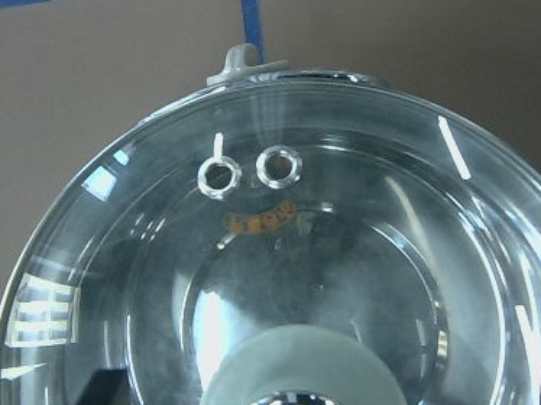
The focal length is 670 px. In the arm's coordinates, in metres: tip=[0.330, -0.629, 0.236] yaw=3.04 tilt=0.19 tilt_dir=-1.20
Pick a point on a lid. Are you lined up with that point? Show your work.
Lid: pixel (297, 243)
Going straight down, the gripper lands at: (333, 325)
Gap right in the picture ≈ -0.019 m
Gap up in the picture ≈ 0.017 m
Picture right, in the arm's axes = (cos(yaw), sin(yaw)) = (cos(3.04), sin(3.04)) = (-0.995, 0.101)
Picture up, in the arm's axes = (-sin(yaw), cos(yaw)) = (-0.101, -0.995)
Move = gap right × picture right + gap up × picture up = -0.019 × (-0.995, 0.101) + 0.017 × (-0.101, -0.995) = (0.017, -0.019) m
Target = tip + move = (0.330, -0.629) + (0.017, -0.019) = (0.347, -0.648) m
Distance to move = √(0.017² + (-0.019)²) = 0.025 m
Lined up (within 0.02 m)? 0.025 ≥ 0.02, so no
